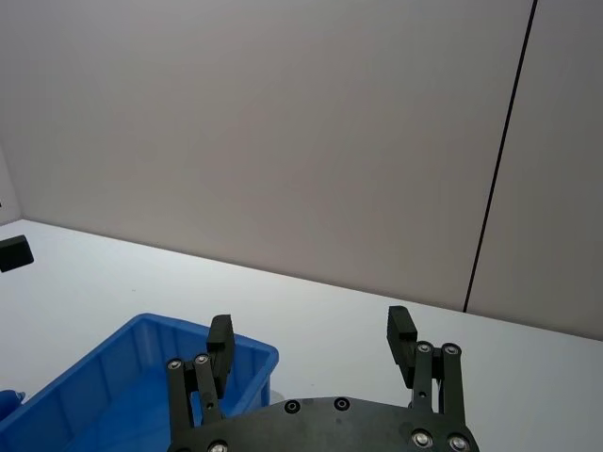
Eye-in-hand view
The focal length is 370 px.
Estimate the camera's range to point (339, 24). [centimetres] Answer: 47.9
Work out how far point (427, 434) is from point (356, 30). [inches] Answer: 19.2
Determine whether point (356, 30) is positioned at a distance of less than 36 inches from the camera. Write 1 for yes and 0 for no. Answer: 1
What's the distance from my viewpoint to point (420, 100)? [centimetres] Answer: 47.5
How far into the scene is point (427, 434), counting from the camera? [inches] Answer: 3.8
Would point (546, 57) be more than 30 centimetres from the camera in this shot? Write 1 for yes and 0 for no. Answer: 1
